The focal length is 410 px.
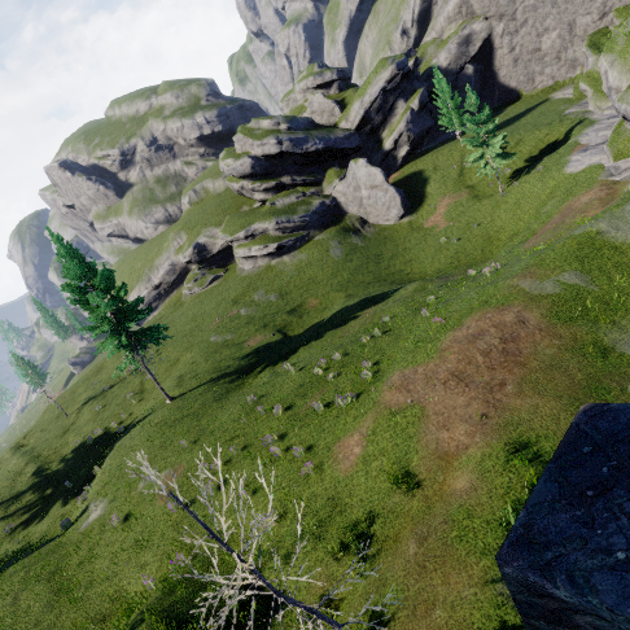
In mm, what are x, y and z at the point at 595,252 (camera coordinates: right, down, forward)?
(13375, -3138, 20855)

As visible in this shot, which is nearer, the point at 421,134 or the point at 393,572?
the point at 393,572

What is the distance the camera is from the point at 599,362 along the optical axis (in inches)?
653

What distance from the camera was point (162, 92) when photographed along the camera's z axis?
241 feet

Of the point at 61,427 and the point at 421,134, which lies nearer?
the point at 61,427

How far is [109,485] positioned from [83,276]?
13.7m

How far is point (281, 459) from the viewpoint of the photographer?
67.1 ft

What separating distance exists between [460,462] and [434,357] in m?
5.64

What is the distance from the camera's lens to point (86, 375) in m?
48.4

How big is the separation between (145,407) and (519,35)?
6392cm

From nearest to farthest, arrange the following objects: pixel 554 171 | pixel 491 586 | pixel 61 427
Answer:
pixel 491 586 < pixel 554 171 < pixel 61 427

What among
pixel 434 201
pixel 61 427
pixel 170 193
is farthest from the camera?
pixel 170 193

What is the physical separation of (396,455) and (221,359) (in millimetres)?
22711

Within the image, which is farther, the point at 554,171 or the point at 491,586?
the point at 554,171

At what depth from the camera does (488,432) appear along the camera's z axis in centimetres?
1548

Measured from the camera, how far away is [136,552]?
19970 millimetres

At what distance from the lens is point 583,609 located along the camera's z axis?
2228 mm

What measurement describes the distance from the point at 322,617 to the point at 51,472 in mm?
35268

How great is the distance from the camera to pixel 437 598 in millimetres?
11772

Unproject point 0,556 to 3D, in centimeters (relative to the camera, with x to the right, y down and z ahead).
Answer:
(-2126, 1616, 2791)

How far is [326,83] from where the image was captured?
59.2m

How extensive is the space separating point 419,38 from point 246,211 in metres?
42.0

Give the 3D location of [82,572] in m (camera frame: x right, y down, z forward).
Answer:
(-11.47, 12.49, 20.66)
